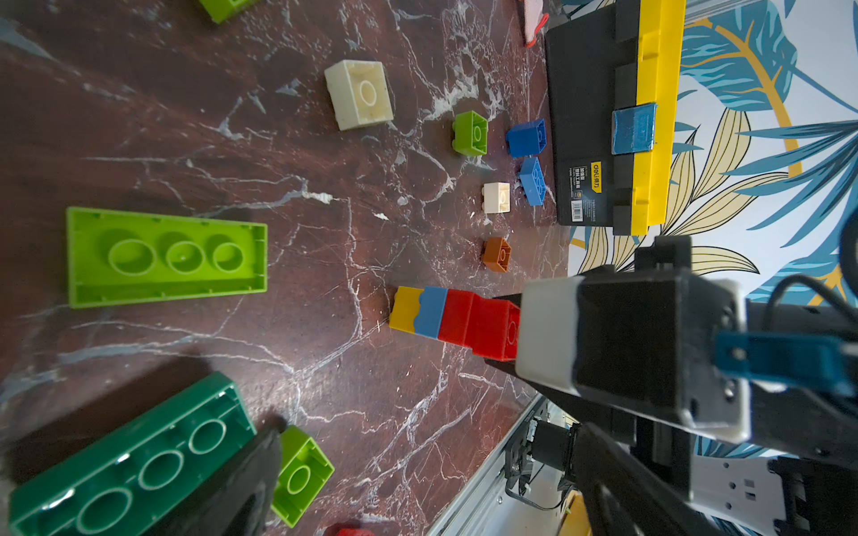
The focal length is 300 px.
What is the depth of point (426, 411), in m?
0.29
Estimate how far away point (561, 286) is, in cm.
8.8
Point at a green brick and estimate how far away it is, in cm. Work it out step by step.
Position in the image: (138, 257)
Edge pixels: (166, 215), (166, 300)
Apparent span = 300 - 215 = 85 px
Real span ≈ 3.2 cm
Depth = focal length × real span / apparent span = 300 × 3.2 / 85 = 11.3 cm
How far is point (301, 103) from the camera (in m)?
0.17
